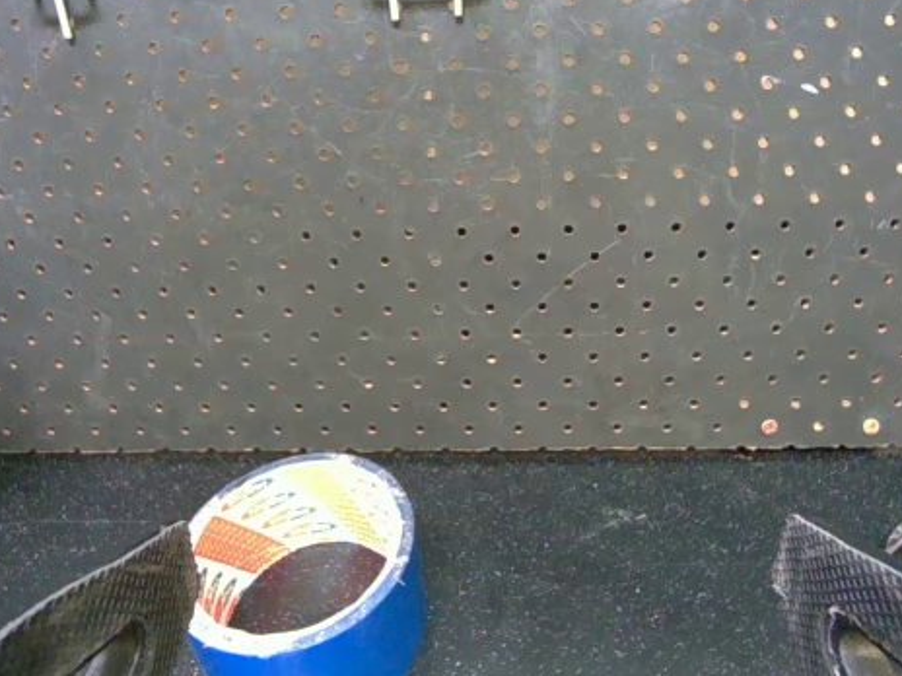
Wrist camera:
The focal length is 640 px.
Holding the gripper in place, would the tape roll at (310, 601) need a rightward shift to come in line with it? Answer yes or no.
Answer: Yes.
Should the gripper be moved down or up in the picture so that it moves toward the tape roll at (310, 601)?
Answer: Down.
